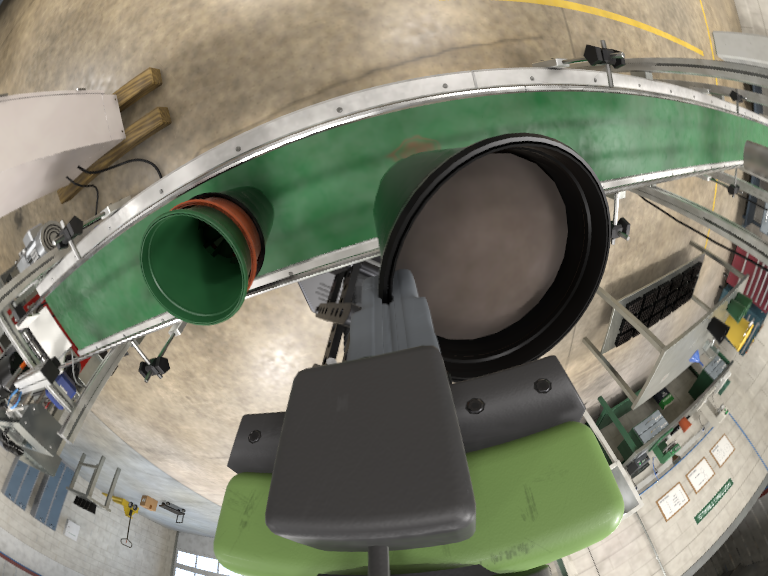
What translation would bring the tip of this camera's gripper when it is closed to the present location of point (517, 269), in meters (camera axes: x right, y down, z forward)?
(0.080, -0.015, 0.011)

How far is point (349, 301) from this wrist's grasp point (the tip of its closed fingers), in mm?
661

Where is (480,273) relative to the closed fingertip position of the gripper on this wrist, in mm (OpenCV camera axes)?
(53, -12, 7)

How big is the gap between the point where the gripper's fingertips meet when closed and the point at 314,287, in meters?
1.02

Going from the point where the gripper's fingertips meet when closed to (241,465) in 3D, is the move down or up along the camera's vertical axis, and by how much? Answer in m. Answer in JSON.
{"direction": "down", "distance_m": 0.045}

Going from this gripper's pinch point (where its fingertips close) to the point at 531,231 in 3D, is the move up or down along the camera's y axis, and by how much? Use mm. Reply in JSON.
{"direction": "up", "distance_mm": 38}

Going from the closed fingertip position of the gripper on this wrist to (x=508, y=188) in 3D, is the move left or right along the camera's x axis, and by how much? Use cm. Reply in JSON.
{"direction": "right", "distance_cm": 6.5}

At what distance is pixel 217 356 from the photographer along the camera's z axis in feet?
5.15

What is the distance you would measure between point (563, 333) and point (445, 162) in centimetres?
14.6

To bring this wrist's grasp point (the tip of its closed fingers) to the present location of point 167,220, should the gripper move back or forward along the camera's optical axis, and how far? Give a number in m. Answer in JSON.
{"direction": "forward", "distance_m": 0.111}

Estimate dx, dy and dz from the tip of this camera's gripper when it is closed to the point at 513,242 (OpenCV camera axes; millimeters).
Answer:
(72, -30, 0)

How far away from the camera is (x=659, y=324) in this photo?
7.072ft

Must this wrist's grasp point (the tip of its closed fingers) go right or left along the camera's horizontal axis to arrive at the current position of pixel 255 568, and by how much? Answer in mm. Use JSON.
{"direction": "left", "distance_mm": 32}

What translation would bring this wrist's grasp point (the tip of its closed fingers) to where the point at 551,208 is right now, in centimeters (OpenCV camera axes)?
(10.1, -5.3, -0.2)

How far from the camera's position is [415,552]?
0.04m

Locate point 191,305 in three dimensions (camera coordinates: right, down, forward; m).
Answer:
(-0.259, 0.024, 0.331)

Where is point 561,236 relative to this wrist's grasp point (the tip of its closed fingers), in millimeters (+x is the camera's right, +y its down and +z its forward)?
(116, -38, 11)

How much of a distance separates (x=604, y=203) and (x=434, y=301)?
4.74 inches

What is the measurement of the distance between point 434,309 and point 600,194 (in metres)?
0.12

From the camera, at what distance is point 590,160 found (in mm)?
506
